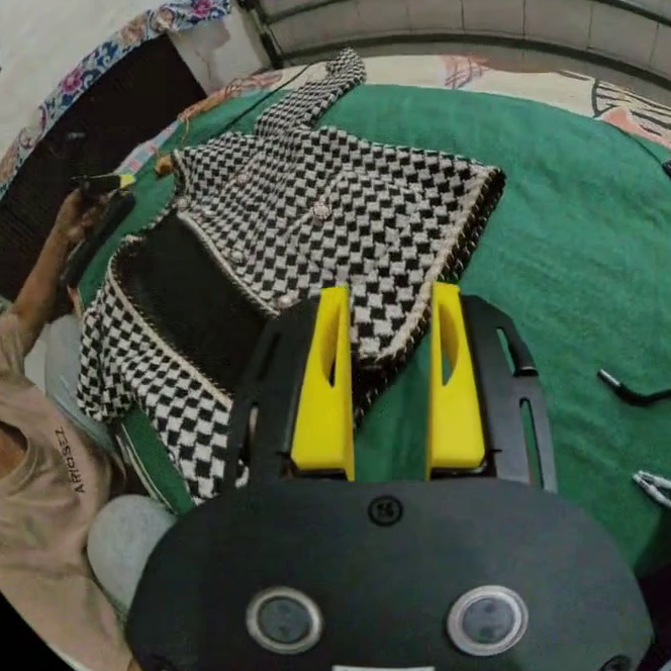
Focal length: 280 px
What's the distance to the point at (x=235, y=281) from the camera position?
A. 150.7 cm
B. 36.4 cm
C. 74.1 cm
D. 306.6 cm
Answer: B
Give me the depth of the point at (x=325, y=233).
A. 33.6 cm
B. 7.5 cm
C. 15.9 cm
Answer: A
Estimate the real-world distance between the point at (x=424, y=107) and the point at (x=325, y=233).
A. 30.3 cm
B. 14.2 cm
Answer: A
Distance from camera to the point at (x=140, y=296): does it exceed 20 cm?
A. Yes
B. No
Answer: A
